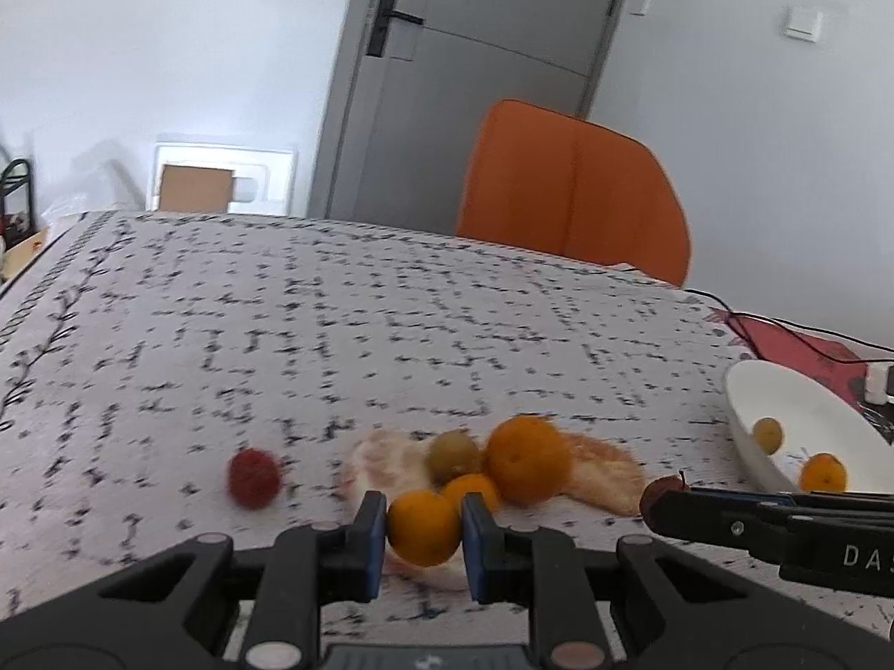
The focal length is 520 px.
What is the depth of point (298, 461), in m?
0.232
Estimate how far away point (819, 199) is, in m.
0.796
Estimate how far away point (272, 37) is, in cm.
126.3
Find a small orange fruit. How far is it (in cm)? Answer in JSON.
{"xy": [422, 527], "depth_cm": 12.8}
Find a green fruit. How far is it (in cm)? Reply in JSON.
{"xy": [452, 455], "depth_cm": 23.2}
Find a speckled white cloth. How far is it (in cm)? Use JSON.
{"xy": [306, 335], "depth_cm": 31.2}
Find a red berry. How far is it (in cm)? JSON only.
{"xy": [254, 478], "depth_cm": 19.9}
